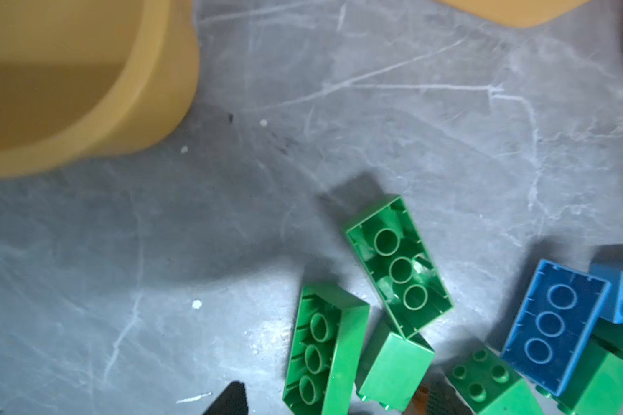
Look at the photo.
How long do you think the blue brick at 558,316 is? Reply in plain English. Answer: The overall length of the blue brick at 558,316 works out to 63 mm.
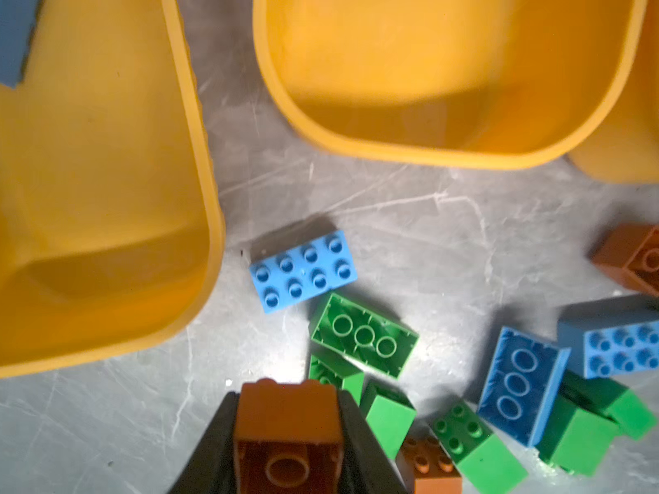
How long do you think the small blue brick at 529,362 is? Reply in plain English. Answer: The overall length of the small blue brick at 529,362 works out to 62 mm.
